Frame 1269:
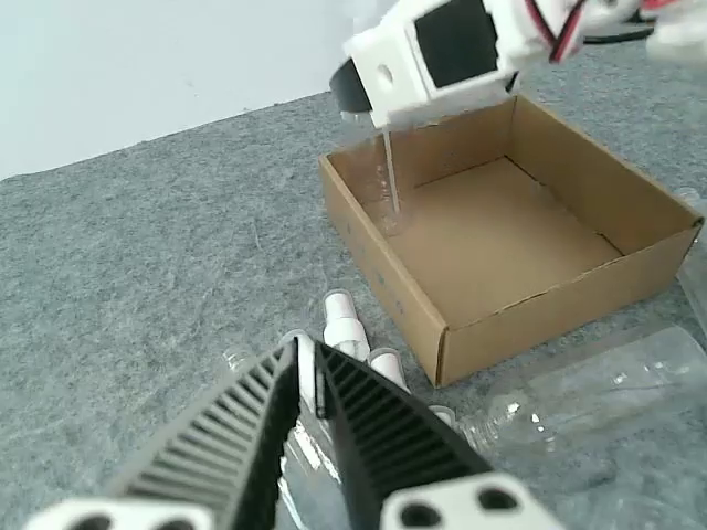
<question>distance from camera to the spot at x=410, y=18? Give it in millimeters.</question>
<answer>about 174 millimetres</answer>
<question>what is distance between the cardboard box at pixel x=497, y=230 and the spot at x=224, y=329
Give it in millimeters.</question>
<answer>about 203 millimetres</answer>
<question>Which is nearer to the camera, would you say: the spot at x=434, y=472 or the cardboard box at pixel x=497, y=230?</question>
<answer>the spot at x=434, y=472</answer>
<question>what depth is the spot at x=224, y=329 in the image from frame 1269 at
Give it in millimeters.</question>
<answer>about 320 millimetres</answer>
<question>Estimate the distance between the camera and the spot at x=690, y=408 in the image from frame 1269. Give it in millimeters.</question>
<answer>about 245 millimetres</answer>
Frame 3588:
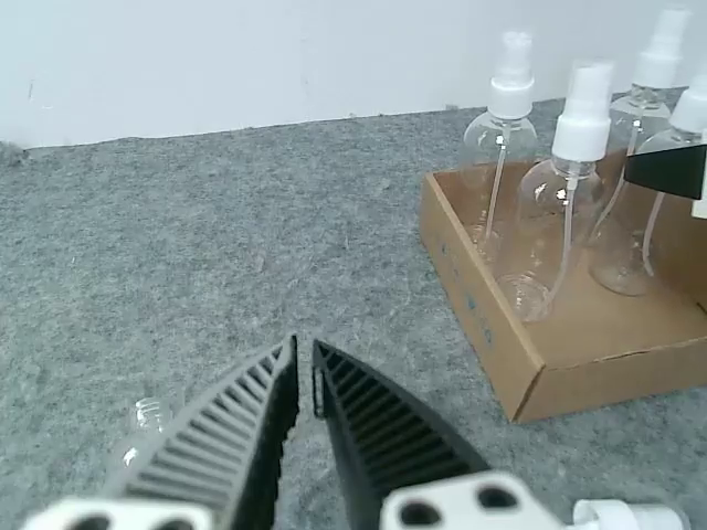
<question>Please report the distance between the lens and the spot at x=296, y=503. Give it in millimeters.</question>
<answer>about 223 millimetres</answer>
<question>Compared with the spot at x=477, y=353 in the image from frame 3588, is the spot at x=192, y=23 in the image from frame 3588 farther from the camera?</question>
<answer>yes</answer>
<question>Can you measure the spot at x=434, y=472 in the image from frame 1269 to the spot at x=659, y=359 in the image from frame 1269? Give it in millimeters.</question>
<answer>about 234 millimetres</answer>
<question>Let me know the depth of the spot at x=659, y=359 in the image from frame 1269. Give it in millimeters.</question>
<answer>about 264 millimetres</answer>
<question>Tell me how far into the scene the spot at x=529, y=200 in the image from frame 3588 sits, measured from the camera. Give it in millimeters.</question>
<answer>about 249 millimetres</answer>
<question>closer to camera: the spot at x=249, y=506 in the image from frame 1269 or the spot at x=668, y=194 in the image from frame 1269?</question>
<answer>the spot at x=249, y=506 in the image from frame 1269</answer>
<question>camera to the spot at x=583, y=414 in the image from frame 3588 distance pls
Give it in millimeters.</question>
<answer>about 256 millimetres</answer>
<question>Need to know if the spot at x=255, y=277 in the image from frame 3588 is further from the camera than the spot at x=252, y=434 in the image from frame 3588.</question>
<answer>yes</answer>
